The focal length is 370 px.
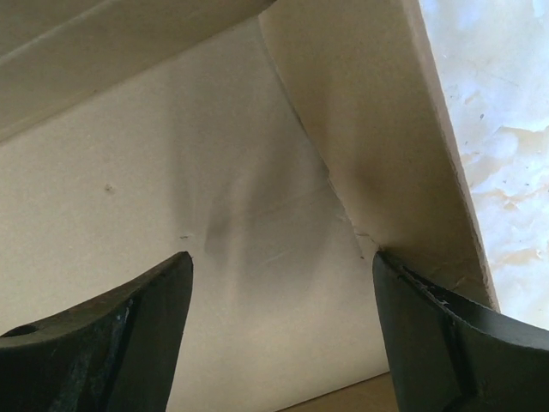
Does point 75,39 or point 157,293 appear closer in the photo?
point 157,293

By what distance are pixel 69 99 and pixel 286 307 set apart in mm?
124

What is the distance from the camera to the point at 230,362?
18.9 cm

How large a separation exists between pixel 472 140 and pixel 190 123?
0.11 m

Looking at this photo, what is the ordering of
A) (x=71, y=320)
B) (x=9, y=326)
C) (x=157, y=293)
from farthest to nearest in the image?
1. (x=9, y=326)
2. (x=157, y=293)
3. (x=71, y=320)

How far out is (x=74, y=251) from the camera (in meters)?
0.16

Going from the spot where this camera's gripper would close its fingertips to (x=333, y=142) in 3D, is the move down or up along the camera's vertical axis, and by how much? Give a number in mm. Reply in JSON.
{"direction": "up", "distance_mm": 44}

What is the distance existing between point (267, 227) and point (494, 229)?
102mm

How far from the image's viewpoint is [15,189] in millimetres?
152

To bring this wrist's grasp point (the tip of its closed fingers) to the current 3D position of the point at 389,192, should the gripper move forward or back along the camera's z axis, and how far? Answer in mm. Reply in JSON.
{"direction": "back", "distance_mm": 25}

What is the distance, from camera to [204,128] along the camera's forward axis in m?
0.14

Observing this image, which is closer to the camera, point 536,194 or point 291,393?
point 536,194

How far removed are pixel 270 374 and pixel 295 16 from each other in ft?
0.54

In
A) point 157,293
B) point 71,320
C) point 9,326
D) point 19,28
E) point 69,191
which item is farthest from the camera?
point 9,326

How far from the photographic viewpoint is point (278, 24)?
0.13 m

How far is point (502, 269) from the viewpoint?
16.9 cm

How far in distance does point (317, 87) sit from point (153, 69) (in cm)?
6.0

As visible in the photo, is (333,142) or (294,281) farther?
(294,281)

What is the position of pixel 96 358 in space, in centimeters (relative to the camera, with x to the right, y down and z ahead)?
(-3.5, 3.0, 7.5)

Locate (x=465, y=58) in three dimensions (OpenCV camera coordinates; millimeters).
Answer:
(72, -55, 135)

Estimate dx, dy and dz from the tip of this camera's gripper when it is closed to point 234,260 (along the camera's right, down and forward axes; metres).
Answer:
(-0.021, 0.003, 0.017)

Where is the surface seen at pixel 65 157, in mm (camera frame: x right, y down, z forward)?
(-81, -19, 147)

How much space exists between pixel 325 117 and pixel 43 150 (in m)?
0.11

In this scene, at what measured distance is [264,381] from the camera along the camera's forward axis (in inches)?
7.64

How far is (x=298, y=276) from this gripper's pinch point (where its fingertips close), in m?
0.02

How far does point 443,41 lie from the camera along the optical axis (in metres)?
0.13

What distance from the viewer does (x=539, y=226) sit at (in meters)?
0.16
